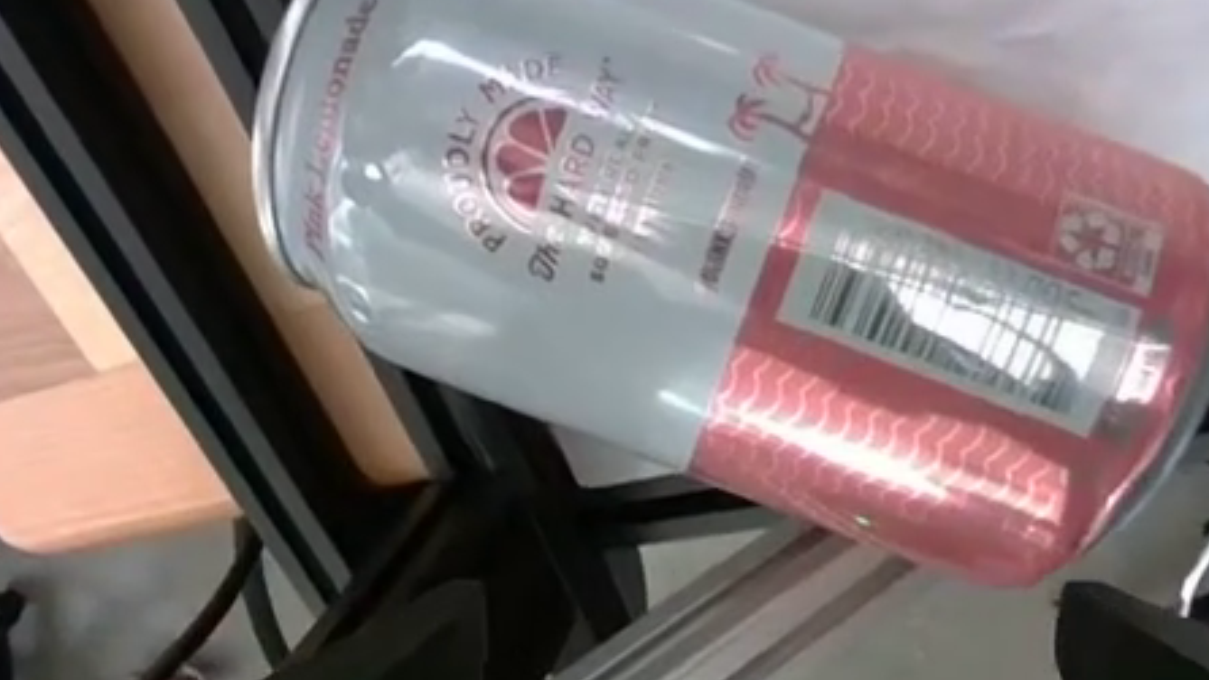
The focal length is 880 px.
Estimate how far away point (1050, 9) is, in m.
0.139
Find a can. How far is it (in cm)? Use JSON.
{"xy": [654, 212], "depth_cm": 10.6}
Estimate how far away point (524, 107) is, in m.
0.107
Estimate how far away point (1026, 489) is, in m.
0.108
